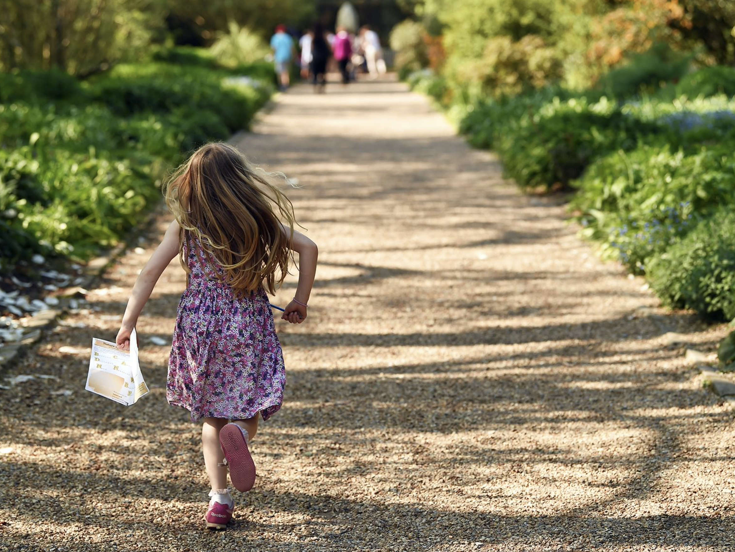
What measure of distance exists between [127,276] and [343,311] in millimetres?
2210

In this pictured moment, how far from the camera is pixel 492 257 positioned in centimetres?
1472

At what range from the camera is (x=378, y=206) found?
18.8 m

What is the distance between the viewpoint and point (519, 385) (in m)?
9.51

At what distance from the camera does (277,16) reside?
7054 cm

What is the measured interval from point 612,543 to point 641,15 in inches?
1030

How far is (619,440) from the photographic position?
8041 millimetres

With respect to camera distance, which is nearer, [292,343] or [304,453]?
[304,453]

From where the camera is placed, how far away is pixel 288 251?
6.51 meters

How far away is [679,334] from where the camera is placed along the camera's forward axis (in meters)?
10.6

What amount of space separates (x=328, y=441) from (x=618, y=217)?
6813 millimetres

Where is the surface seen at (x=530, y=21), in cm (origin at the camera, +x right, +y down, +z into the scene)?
(336, -524, 3781)

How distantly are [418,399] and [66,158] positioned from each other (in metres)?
8.63

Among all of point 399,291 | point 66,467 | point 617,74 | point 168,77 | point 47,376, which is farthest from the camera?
point 168,77

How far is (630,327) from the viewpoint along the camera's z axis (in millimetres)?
11178

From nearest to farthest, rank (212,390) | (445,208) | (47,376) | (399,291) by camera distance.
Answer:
(212,390) < (47,376) < (399,291) < (445,208)

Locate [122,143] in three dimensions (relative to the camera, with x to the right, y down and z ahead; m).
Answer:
(-2.85, -1.54, 21.24)

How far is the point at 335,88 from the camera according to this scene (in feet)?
183

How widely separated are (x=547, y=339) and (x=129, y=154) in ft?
30.4

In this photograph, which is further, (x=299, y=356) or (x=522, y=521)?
(x=299, y=356)

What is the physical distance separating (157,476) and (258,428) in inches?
44.8

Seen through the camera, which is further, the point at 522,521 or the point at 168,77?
the point at 168,77

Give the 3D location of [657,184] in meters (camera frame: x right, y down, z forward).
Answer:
(2.24, -0.70, 14.11)
